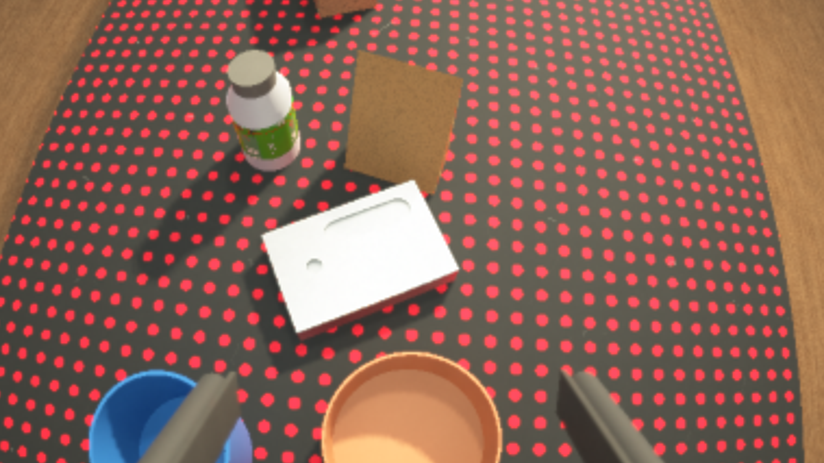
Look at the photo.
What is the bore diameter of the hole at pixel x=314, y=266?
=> 1 centimeter.
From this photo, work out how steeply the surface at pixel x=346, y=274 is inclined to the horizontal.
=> 0 deg.
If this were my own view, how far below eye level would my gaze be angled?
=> 65 deg.
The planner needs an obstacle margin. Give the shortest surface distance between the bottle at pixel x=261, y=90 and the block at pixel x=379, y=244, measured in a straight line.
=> 6 centimeters.
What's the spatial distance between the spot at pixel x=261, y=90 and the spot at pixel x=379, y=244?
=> 12 centimeters.
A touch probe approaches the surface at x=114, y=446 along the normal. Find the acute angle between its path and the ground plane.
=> 2 deg.
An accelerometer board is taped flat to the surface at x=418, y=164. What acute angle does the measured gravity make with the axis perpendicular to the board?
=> 70 deg.
